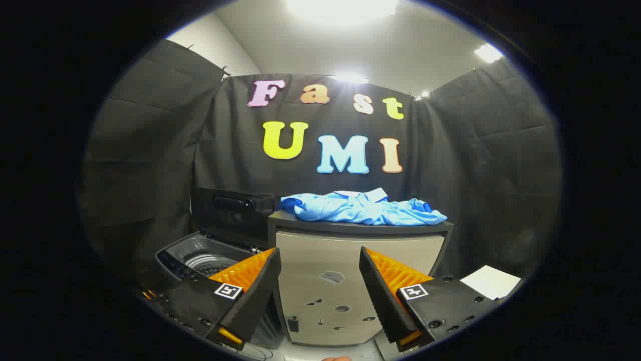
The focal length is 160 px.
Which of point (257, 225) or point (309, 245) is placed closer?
point (309, 245)

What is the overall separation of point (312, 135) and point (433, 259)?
1.081 metres

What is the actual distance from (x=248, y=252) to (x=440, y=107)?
69.33 inches

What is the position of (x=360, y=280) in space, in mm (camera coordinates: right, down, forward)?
(72, 219, 282)

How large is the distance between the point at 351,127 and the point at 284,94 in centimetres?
62.3

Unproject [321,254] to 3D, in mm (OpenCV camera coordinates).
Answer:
(-8, 144, 281)

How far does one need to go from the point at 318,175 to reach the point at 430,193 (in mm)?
861

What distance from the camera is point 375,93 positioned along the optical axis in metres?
1.176

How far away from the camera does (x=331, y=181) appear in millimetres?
1098

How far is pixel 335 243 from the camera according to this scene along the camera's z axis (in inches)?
10.89

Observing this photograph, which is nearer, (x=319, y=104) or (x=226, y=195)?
(x=226, y=195)

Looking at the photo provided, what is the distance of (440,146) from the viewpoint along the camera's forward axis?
1.034 metres

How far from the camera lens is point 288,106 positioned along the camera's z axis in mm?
1085

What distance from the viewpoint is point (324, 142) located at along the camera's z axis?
1096 mm

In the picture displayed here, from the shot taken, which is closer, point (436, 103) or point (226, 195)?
point (226, 195)

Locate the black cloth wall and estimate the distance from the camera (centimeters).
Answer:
(460, 165), 87.7 centimeters

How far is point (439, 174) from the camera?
1.028 metres

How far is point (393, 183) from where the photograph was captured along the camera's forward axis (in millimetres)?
1134
